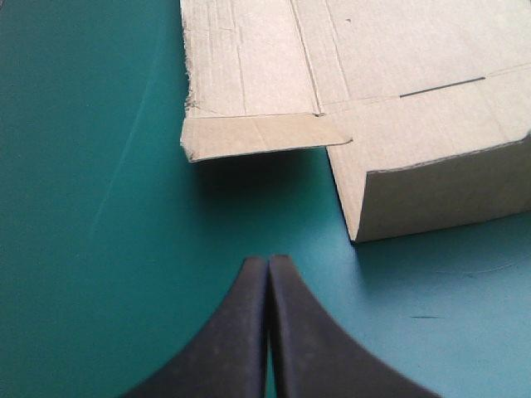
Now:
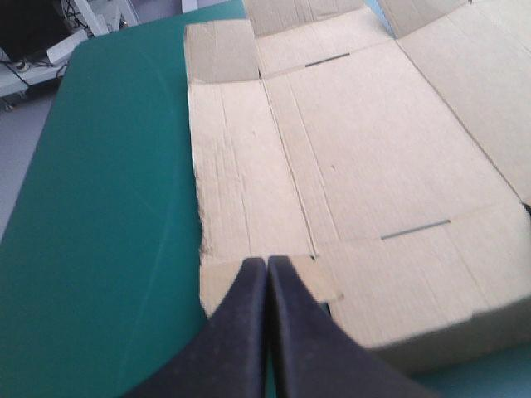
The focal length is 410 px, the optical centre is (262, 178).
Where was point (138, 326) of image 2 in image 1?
[112, 179]
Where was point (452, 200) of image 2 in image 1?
[489, 55]
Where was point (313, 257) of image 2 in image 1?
[317, 115]
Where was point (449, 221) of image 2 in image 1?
[483, 78]
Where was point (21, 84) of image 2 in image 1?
out of view
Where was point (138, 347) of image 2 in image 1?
[112, 200]
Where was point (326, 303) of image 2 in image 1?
[328, 162]
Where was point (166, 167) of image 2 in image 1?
[150, 17]
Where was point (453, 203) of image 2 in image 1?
[490, 59]
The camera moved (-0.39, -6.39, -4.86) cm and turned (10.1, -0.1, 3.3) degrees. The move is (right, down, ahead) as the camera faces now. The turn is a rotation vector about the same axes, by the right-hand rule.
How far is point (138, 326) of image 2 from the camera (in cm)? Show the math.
Match in image 1: (112, 179)
Lens distortion: small
Corrected for the turn = (112, 179) rotated by (-10.1, 0.1, -3.3) degrees = (113, 261)
Disparity in y = 261 - 326 = -65 px
Pixels from centre = 261 - 178 = 83 px
Depth = (focal length * move down - pixels from centre * move ahead) / disparity = (410 * (-6.39) - 83 * (-4.86)) / (-65) = (-2619.9 - (-403.38)) / (-65) = -2216.52 / (-65) = 34.1 cm
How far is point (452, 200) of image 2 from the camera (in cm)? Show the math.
Match in image 1: (489, 55)
Lens distortion: small
Corrected for the turn = (489, 55) rotated by (-10.1, 0.1, -3.3) degrees = (476, 118)
Disparity in y = 118 - 200 = -82 px
Pixels from centre = 118 - 178 = -60 px
Depth = (focal length * move down - pixels from centre * move ahead) / disparity = (410 * (-6.39) - (-60) * (-4.86)) / (-82) = (-2619.9 - 291.6) / (-82) = -2911.5 / (-82) = 35.5 cm
